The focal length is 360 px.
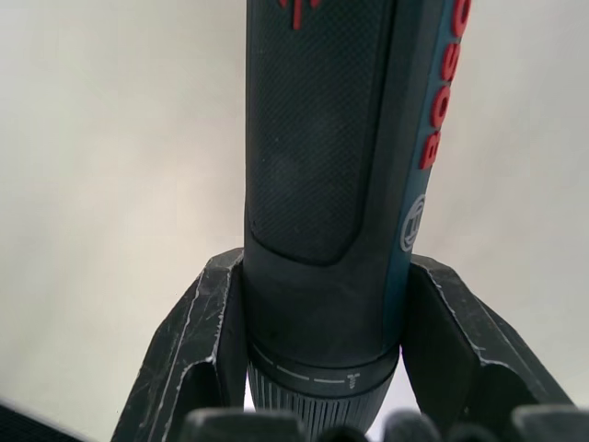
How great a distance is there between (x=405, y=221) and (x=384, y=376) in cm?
3.6

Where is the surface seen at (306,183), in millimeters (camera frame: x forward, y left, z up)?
(61, -2, 6)

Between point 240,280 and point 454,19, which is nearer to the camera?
point 454,19

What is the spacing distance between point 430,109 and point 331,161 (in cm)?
1.8

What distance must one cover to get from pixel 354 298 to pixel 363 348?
0.01 m

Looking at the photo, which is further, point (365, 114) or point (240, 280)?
point (240, 280)

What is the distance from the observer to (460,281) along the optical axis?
0.244ft

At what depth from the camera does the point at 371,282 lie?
66 mm

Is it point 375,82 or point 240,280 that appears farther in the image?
point 240,280

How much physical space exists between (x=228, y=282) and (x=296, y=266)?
17 millimetres

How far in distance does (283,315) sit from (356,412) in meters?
0.03

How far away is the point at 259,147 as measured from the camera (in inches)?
2.53

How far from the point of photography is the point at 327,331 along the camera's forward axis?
70 mm

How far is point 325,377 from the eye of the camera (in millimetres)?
74

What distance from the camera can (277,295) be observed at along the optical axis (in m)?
0.07

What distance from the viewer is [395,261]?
6.7cm

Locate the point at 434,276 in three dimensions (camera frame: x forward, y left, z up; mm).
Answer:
(74, -28, -12)

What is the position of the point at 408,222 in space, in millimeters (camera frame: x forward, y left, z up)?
(65, -20, -1)

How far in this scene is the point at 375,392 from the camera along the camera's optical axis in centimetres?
8.0

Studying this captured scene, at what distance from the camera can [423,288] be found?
0.243 ft
